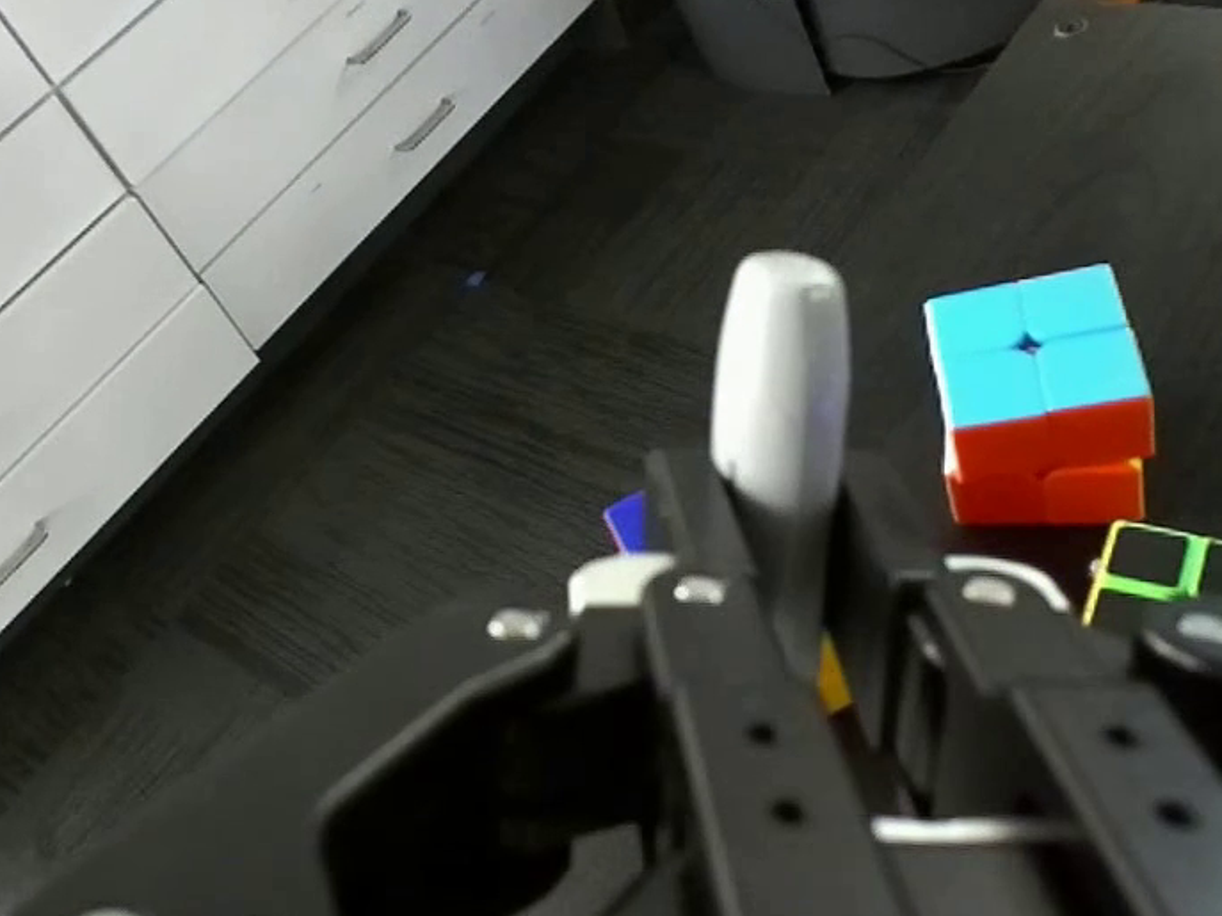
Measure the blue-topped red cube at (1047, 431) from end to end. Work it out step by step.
Actual span: about 7.3 cm
Opposite edges: (1028, 277), (1059, 523)
Apparent span = sqrt((1059 - 1028)^2 + (523 - 277)^2) = 248 px
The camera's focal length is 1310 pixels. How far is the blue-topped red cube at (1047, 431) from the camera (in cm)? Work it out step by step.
Distance = focal length * actual span / apparent span = 1310 * 7.3 / 248 = 38.6 cm
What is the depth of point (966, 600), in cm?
12.7
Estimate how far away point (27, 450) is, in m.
1.650
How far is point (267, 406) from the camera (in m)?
1.996
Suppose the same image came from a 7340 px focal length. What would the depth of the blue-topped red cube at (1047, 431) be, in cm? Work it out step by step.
Distance = focal length * actual span / apparent span = 7340 * 7.3 / 248 = 216.1 cm
